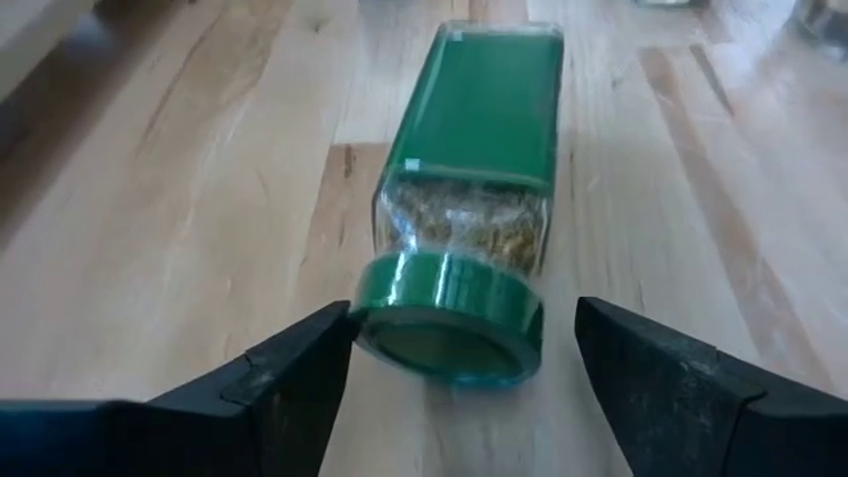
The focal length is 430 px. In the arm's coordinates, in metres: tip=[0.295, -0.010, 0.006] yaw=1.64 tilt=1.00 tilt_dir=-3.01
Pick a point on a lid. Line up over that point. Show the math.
Lid: pixel (444, 312)
Where the gripper would land: (466, 316)
Error right in the image: about -0.005 m
Error up in the image: about -0.011 m
Image right, in the arm's axes = (cos(yaw), sin(yaw)) = (cos(1.64), sin(1.64)) = (-0.069, 0.998)
Image up, in the arm's axes = (-sin(yaw), cos(yaw)) = (-0.998, -0.069)
Move = error right * image right + error up * image up = -0.005 * (-0.069, 0.998) + (-0.011) * (-0.998, -0.069) = (0.011, -0.004) m
Target = tip + move = (0.295, -0.010) + (0.011, -0.004) = (0.306, -0.014) m
Distance to move = sqrt(0.011^2 + (-0.004)^2) = 0.012 m
Lined up to begin with (within 0.02 m)? 0.012 < 0.02, so yes
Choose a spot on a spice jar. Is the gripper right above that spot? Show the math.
Spice jar: pixel (464, 174)
Where the gripper would land: (466, 316)
Error right in the image: about 0.002 m
Error up in the image: about 0.023 m
Image right, in the arm's axes = (cos(yaw), sin(yaw)) = (cos(1.64), sin(1.64)) = (-0.069, 0.998)
Image up, in the arm's axes = (-sin(yaw), cos(yaw)) = (-0.998, -0.069)
Move = error right * image right + error up * image up = 0.002 * (-0.069, 0.998) + 0.023 * (-0.998, -0.069) = (-0.023, 0.000) m
Target = tip + move = (0.295, -0.010) + (-0.023, 0.000) = (0.272, -0.010) m
Distance to move = sqrt((-0.023)^2 + 0.000^2) = 0.023 m
Lined up (within 0.02 m)? 0.023 >= 0.02, so no
